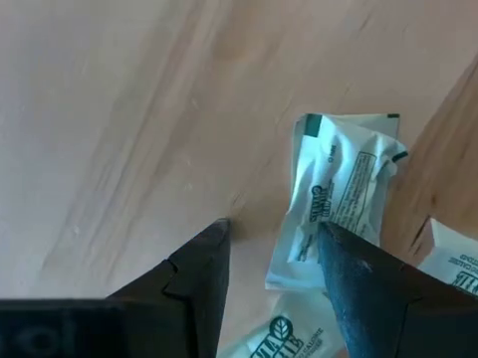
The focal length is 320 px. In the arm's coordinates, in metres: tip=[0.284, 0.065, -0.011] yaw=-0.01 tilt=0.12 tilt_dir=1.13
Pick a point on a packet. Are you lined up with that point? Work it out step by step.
Packet: at (304, 215)
Spot straight below the gripper: (281, 238)
Offset right in the image ≈ 0.005 m
Offset up in the image ≈ 0.012 m
Image right, in the arm's axes = (cos(yaw), sin(yaw)) = (cos(-0.01), sin(-0.01)) = (1.000, -0.010)
Image up, in the arm's axes = (-sin(yaw), cos(yaw)) = (0.010, 1.000)
Move = offset right × image right + offset up × image up = 0.005 × (1.000, -0.010) + 0.012 × (0.010, 1.000) = (0.005, 0.012) m
Target = tip + move = (0.284, 0.065) + (0.005, 0.012) = (0.289, 0.077) m
Distance to move = √(0.005² + 0.012²) = 0.013 m
Lined up (within 0.02 m)? 0.013 < 0.02, so yes
